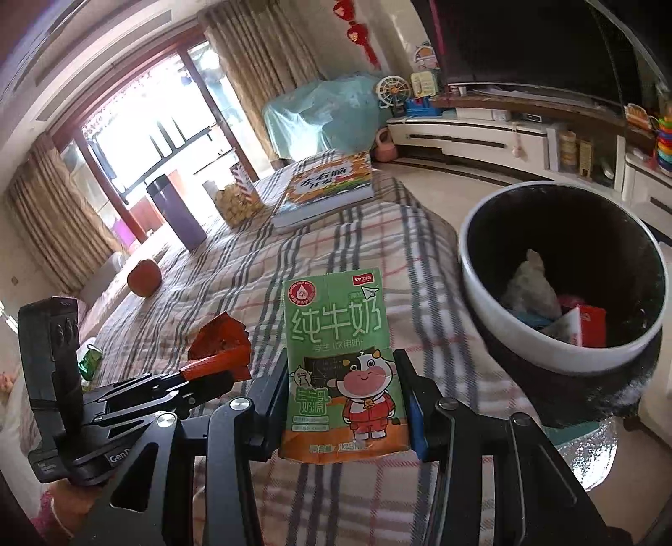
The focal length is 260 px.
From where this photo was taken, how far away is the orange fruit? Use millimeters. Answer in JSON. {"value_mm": 469}
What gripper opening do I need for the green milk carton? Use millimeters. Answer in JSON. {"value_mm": 41}
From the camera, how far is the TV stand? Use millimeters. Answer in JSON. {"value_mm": 1017}
